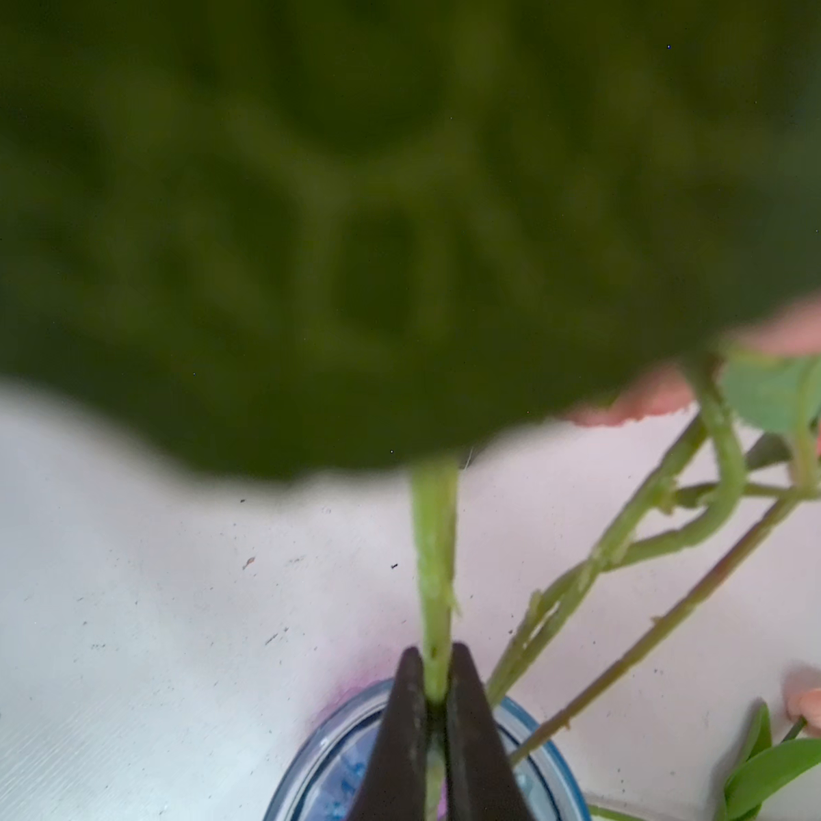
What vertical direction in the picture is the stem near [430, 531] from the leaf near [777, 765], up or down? up
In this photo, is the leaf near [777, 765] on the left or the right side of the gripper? right
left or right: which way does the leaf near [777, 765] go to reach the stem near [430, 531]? left
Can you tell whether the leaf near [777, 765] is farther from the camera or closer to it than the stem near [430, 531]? farther
